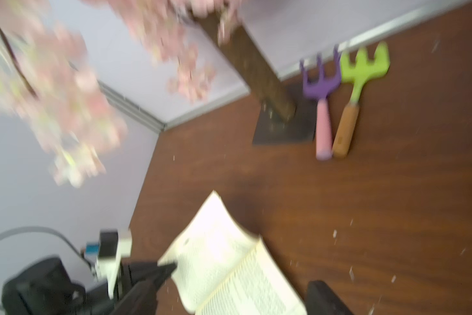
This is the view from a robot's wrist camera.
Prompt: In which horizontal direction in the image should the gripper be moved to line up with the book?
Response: right

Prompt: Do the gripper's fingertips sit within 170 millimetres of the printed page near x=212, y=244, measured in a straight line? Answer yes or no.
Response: no

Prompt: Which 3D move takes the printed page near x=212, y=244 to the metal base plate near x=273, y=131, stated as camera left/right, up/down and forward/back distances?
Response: right 131 millimetres / up 205 millimetres / forward 79 millimetres

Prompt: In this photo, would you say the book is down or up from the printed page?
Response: down

